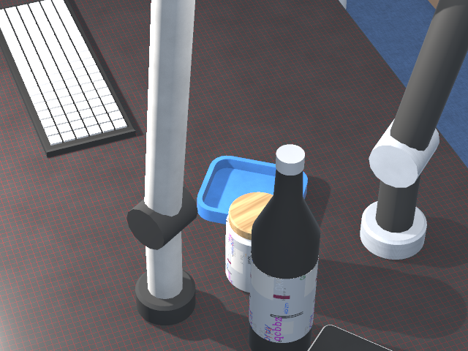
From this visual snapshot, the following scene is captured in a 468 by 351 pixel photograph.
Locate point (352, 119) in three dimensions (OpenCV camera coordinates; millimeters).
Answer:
(171, -81, 1781)

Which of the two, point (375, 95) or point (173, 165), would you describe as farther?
point (375, 95)

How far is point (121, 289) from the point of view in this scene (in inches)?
60.47

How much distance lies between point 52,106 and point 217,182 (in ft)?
0.915

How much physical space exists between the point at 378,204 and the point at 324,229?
0.093 m

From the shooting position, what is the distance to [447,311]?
1515 millimetres

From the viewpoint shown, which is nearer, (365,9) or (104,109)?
(104,109)

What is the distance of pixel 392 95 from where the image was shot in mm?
1823

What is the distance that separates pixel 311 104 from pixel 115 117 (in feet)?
0.948

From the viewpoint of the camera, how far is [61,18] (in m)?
1.927

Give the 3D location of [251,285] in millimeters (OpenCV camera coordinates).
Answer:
(20, 125, 1396)

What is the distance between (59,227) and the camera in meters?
1.614

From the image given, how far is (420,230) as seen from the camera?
5.145 feet

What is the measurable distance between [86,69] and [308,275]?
0.625 meters

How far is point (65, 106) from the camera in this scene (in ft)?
5.805

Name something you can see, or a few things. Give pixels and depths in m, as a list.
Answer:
- keyboard (61, 77): 1.817 m

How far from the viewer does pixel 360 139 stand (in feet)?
5.741
